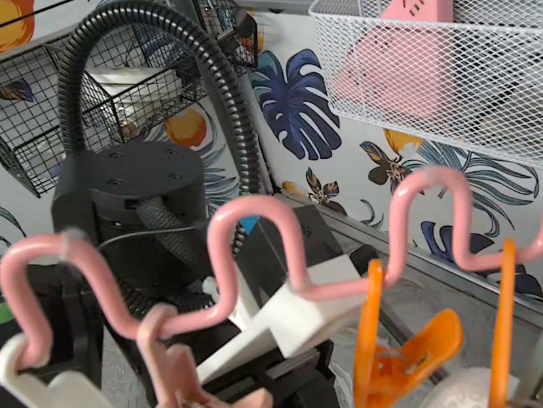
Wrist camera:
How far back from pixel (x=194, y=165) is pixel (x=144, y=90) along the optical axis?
338 millimetres

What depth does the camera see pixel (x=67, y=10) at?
672 millimetres

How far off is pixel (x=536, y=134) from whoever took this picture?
328 millimetres

